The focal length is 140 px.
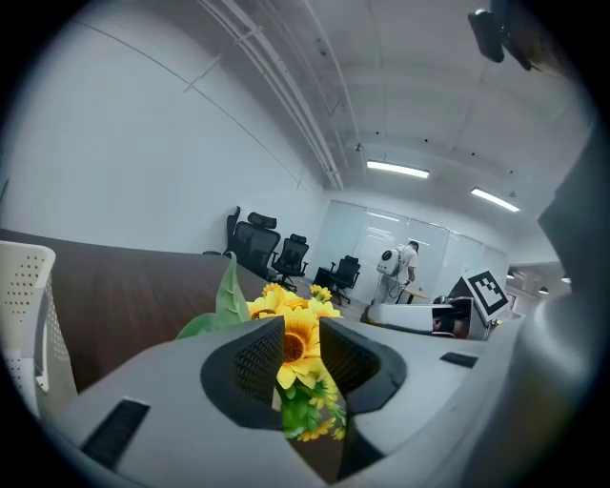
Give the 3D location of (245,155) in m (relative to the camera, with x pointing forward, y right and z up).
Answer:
(1.617, -0.743, 1.153)

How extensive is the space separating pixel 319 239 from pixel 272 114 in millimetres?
2914

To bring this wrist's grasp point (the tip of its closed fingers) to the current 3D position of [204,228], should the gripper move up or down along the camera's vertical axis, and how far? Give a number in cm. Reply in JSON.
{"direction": "up", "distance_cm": 24.5}

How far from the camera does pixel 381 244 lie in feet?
10.24

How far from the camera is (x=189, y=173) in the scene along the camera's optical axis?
114.9 centimetres

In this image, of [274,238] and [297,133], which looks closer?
[274,238]

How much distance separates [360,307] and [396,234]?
1830 millimetres

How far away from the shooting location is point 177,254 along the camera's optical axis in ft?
1.60

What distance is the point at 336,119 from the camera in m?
2.32

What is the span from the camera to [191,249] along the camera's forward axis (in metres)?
1.41

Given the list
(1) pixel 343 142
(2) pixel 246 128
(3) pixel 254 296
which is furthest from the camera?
(1) pixel 343 142

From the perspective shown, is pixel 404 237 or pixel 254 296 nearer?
pixel 254 296

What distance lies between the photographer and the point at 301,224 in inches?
129.03

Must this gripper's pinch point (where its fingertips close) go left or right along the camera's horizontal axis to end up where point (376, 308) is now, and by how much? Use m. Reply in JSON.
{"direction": "right", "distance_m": 0.076}

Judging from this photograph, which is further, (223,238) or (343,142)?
(343,142)

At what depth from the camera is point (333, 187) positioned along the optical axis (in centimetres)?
377.0

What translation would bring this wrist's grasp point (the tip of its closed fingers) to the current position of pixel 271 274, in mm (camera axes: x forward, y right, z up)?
(1045, -269, -197)

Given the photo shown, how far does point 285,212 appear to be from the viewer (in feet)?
8.74

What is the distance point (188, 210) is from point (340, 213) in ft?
10.67

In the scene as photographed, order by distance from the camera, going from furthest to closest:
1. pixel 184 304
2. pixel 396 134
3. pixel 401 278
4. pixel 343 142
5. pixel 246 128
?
1. pixel 343 142
2. pixel 396 134
3. pixel 401 278
4. pixel 246 128
5. pixel 184 304

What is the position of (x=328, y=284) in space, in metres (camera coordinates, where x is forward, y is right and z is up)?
(3.210, 0.584, -0.918)

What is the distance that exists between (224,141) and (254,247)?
1284 millimetres

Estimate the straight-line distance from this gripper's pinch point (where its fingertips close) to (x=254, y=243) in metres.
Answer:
1.48

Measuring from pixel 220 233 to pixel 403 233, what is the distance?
11.792 ft

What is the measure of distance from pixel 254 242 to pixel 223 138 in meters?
1.26

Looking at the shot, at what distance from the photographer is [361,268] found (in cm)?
325.8

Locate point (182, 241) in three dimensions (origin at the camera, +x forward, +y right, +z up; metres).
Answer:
(1.301, -1.312, 0.034)
